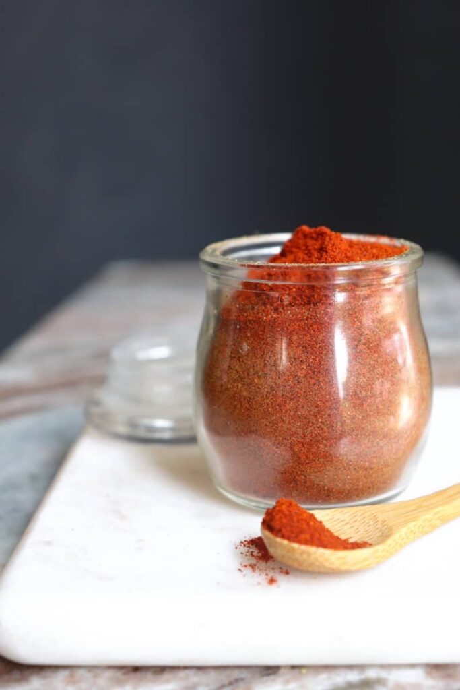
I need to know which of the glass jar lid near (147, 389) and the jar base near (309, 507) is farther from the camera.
the glass jar lid
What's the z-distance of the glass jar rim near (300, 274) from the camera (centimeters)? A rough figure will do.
31 cm
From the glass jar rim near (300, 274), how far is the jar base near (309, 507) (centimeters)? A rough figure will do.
6 cm
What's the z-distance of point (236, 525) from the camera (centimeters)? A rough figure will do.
32 cm
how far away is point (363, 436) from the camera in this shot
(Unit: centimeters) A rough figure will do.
32 cm
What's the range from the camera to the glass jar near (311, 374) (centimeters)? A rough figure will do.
31 cm
